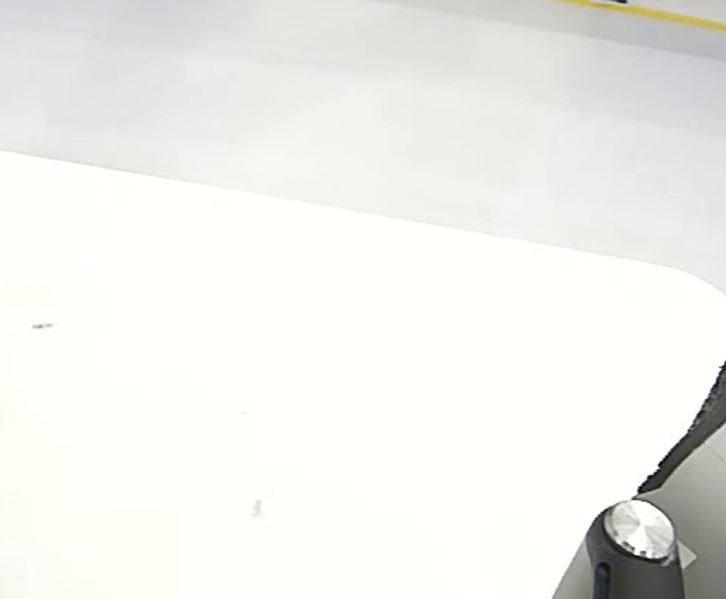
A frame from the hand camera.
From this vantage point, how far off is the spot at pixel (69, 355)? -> Somewhere near 354 mm.
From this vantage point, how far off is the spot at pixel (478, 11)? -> Somewhere near 2415 mm.
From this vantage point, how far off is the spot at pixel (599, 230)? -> Somewhere near 1635 mm.
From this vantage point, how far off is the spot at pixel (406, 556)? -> Somewhere near 307 mm.
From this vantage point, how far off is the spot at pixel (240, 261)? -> Somewhere near 421 mm.
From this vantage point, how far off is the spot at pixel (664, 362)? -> Somewhere near 419 mm.
